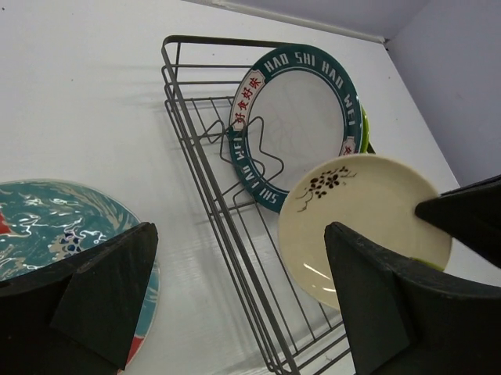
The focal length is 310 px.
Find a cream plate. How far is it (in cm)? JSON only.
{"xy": [371, 193], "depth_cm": 28.2}
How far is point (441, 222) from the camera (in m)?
0.252
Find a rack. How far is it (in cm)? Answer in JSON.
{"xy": [300, 335], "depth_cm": 37.9}
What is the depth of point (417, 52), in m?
0.828
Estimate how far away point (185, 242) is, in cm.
36.6
